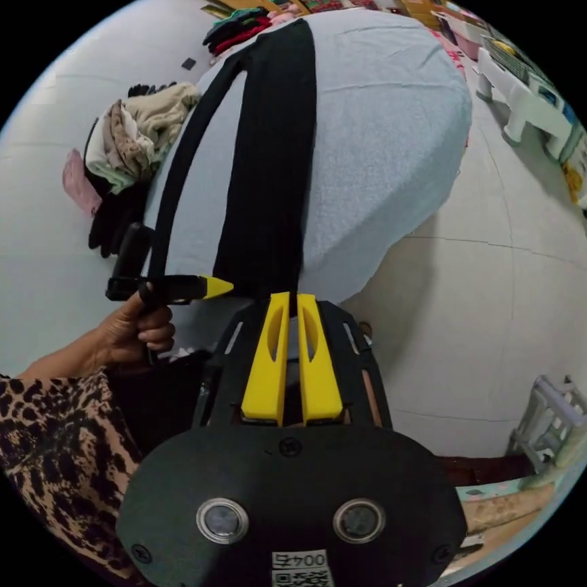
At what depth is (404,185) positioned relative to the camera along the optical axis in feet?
0.692

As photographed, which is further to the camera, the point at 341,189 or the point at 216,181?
the point at 216,181

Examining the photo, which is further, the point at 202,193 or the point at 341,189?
the point at 202,193

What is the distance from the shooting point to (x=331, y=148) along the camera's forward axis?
0.262 m

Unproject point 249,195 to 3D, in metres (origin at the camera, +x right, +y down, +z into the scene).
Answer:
(-0.084, -0.188, 0.333)

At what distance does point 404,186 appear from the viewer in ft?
0.694

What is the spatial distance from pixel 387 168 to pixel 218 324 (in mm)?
421

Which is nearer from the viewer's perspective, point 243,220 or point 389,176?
point 389,176

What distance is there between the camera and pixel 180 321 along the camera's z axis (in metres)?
0.483

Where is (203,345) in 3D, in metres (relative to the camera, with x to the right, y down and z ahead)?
(-0.222, 0.125, 0.429)

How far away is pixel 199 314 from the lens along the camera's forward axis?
1.411 ft

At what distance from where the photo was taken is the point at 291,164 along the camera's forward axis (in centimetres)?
29.6

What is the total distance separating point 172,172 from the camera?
550 mm

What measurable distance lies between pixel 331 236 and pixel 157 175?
970 mm

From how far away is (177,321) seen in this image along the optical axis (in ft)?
1.606

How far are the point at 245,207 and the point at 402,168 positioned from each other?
0.893 feet

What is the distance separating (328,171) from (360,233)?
119 mm

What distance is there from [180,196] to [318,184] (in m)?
0.479

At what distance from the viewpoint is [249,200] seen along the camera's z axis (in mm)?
333

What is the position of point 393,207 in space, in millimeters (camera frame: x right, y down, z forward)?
(133, -116, 222)

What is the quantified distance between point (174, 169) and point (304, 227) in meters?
0.642
